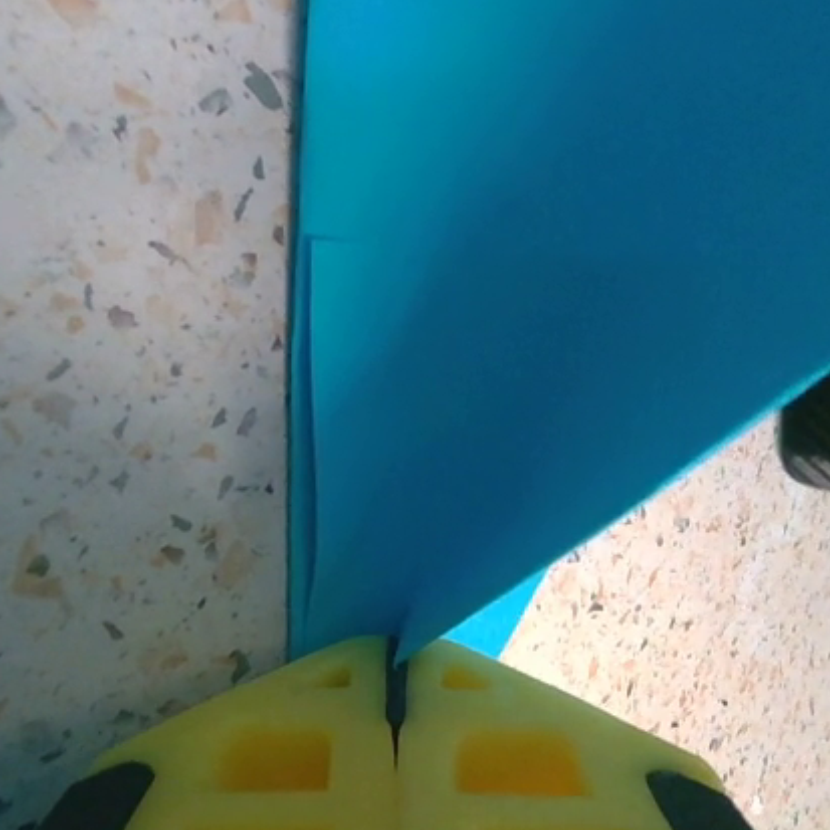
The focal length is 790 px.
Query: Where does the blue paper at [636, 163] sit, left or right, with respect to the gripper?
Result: Right.
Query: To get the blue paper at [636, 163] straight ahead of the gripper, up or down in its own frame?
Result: Up.
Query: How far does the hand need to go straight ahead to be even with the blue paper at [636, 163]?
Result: ~1.2 centimeters.
